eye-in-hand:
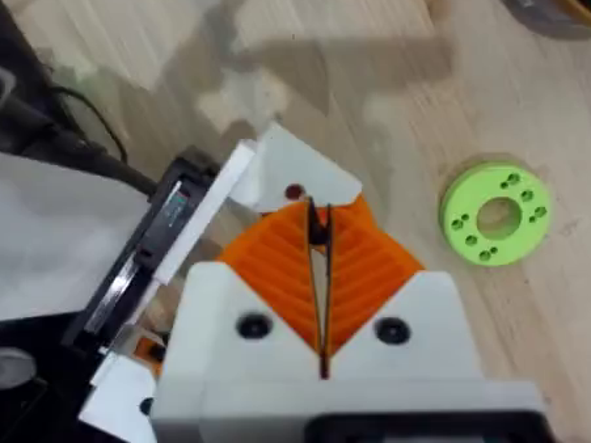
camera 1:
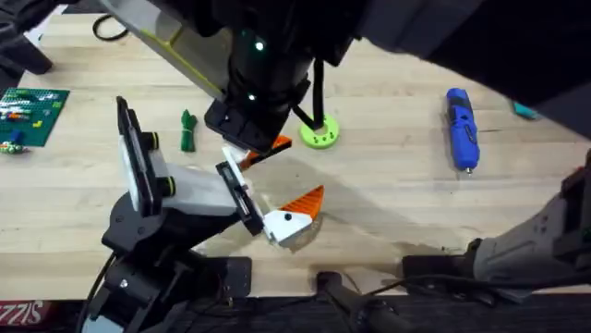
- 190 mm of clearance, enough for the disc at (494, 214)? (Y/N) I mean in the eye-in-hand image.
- Y
